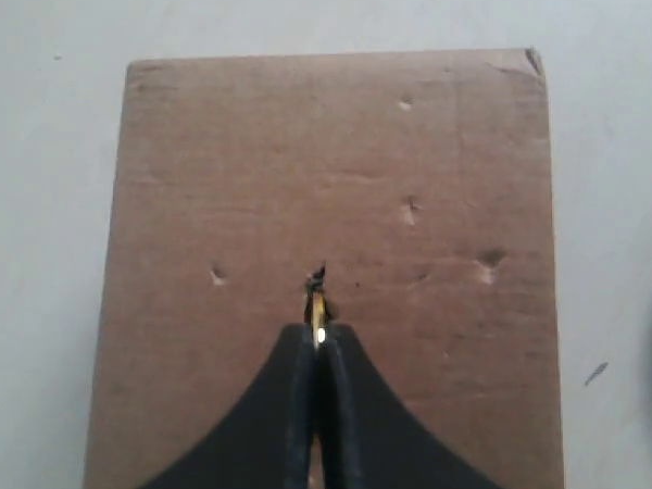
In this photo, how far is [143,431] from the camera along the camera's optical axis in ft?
0.526

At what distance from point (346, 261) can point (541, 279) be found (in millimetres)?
53

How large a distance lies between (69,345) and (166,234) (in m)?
0.150

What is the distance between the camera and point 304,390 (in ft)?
0.295

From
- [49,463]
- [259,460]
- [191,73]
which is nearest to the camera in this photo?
[259,460]

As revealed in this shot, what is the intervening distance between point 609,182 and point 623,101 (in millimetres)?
39

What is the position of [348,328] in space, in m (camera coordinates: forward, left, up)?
(0.116, -0.005, -0.018)

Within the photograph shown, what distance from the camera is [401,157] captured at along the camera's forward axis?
0.515 ft

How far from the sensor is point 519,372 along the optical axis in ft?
0.476

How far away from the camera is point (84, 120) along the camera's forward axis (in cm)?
29.4

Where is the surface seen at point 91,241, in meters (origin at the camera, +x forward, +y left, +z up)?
(0.284, 0.124, 0.002)

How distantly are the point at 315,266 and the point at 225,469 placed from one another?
0.308ft

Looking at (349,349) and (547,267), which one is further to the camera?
(547,267)

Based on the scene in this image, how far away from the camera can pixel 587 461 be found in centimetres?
23.7

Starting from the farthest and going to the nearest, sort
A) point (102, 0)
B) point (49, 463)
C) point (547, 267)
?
point (102, 0)
point (49, 463)
point (547, 267)

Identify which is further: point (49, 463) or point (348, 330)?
point (49, 463)

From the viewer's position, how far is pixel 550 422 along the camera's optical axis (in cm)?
14.3

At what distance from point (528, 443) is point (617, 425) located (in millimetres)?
121

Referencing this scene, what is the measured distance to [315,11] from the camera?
0.281 metres

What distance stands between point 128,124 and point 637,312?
223mm

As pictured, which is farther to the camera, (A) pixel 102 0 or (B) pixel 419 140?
(A) pixel 102 0

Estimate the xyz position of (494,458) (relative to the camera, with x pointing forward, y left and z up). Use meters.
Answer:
(0.144, -0.044, -0.055)

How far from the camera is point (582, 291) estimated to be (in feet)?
0.804
